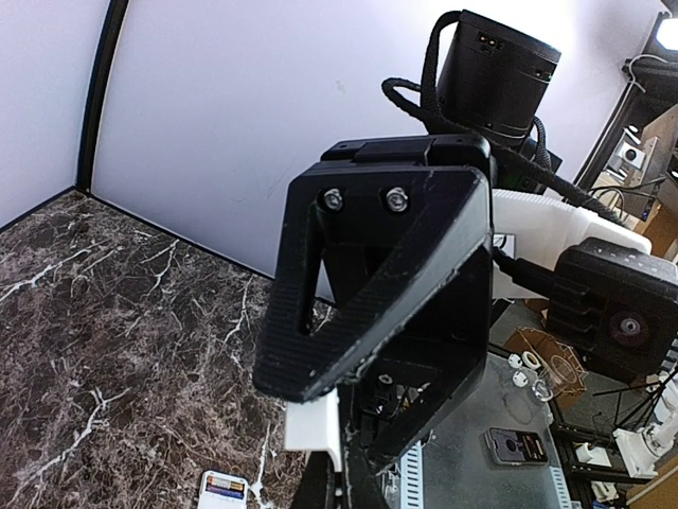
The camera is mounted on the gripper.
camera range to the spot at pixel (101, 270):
54.0 centimetres.
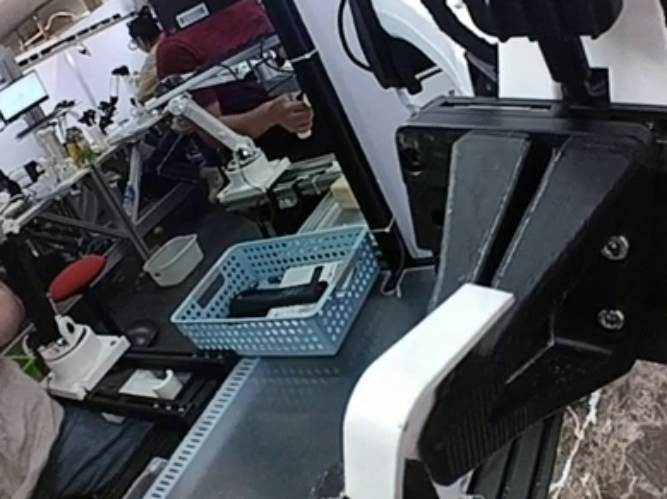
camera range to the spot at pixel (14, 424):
86.3 centimetres.
